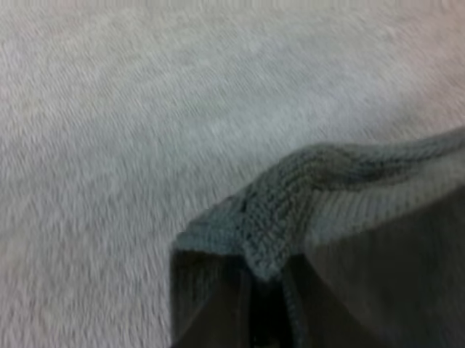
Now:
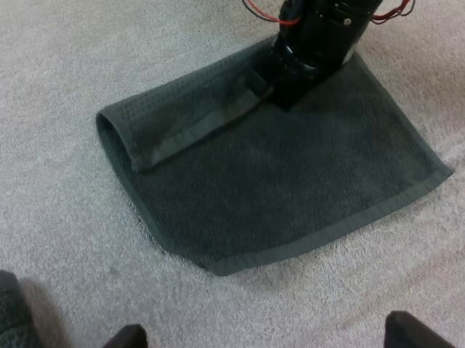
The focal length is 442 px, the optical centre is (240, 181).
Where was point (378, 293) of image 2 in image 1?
out of view
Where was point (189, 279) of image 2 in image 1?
out of view
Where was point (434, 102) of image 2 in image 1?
out of view
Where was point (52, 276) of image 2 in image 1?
out of view
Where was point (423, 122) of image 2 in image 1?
out of view
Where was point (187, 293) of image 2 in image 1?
out of view
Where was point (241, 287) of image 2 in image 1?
out of view
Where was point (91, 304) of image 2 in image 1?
out of view
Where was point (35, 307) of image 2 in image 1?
out of view
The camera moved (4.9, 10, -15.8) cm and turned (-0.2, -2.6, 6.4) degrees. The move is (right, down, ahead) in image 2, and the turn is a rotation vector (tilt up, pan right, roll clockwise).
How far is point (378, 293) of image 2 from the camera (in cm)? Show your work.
Same point in image 1: out of view, so can't triangulate
Depth ≈ 38.5 cm
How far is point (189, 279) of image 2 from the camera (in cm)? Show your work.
Same point in image 1: out of view, so can't triangulate
Depth ≈ 37.1 cm
